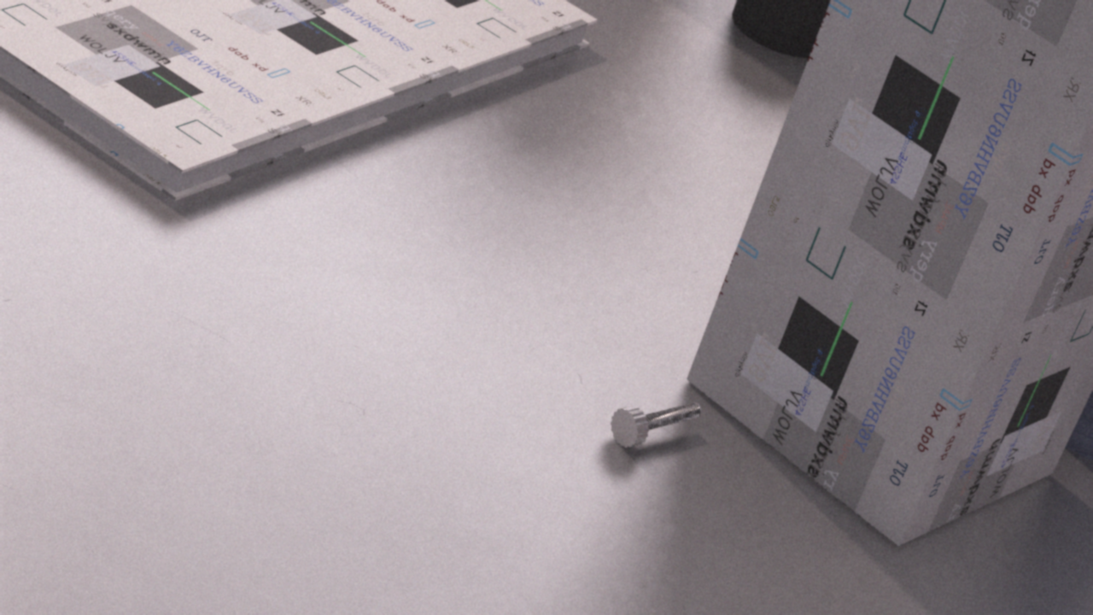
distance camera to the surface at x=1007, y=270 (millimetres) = 604
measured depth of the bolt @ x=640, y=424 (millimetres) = 640
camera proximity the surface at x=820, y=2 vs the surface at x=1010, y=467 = surface at x=1010, y=467
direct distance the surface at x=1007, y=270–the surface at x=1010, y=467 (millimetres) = 79
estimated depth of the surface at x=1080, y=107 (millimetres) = 581
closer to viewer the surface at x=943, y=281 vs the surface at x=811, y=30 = surface at x=943, y=281
